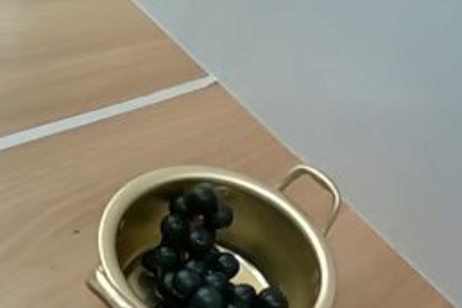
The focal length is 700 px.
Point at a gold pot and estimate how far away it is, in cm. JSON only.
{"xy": [280, 248], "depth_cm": 54.5}
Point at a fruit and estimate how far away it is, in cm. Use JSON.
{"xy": [273, 303], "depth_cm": 47.9}
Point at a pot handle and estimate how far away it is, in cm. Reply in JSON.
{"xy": [323, 181], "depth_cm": 53.4}
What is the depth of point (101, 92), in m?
0.644
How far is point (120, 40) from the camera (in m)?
0.706
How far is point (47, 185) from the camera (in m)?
0.549
